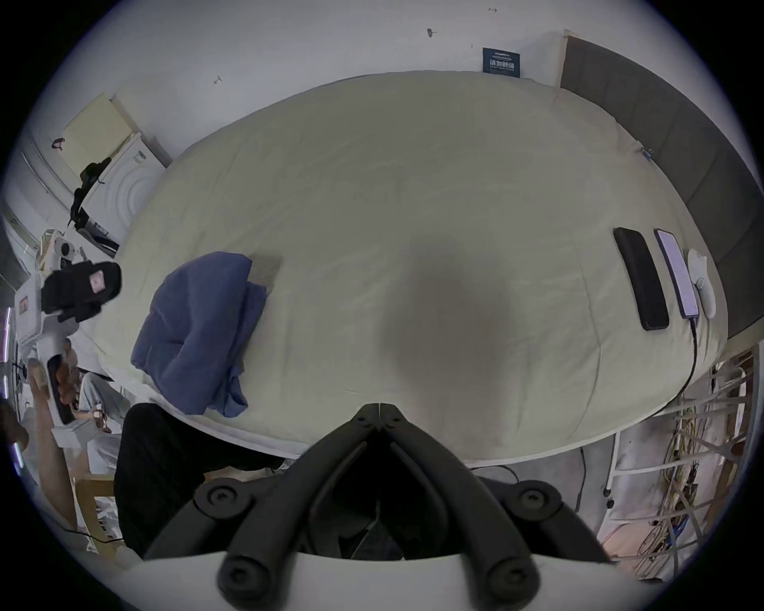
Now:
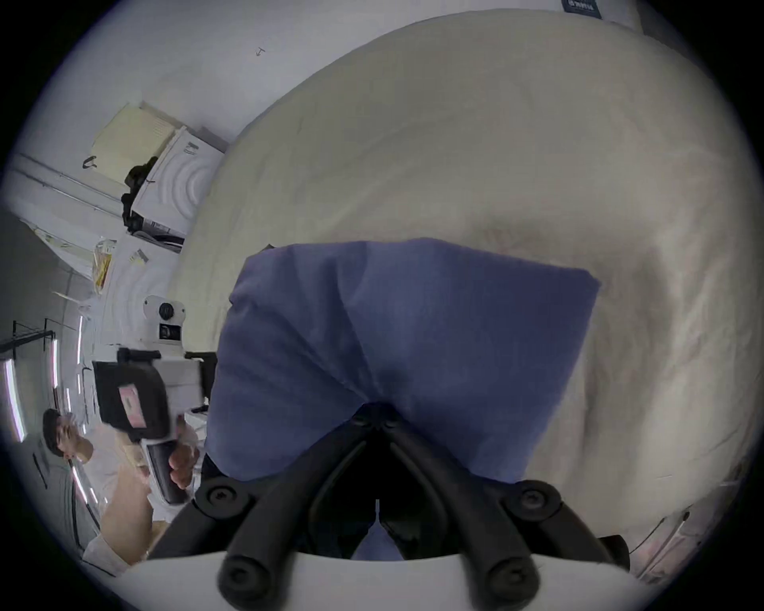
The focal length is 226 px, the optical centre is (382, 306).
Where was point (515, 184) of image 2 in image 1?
[288, 237]
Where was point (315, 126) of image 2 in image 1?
[226, 182]
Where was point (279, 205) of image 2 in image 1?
[194, 237]
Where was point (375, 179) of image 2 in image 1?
[238, 232]
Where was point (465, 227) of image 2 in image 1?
[261, 259]
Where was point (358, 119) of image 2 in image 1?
[246, 186]
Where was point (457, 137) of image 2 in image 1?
[278, 210]
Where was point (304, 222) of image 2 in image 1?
[204, 251]
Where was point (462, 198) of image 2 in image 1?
[265, 245]
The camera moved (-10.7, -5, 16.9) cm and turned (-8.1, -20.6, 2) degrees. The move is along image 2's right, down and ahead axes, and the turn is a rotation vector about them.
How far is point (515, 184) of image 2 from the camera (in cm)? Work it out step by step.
Same point in image 1: (288, 237)
Lens distortion: too large to triangulate
Estimated depth ~ 11.1 cm
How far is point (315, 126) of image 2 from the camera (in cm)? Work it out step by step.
Same point in image 1: (226, 182)
Lens distortion: too large to triangulate
Estimated depth ~ 25.9 cm
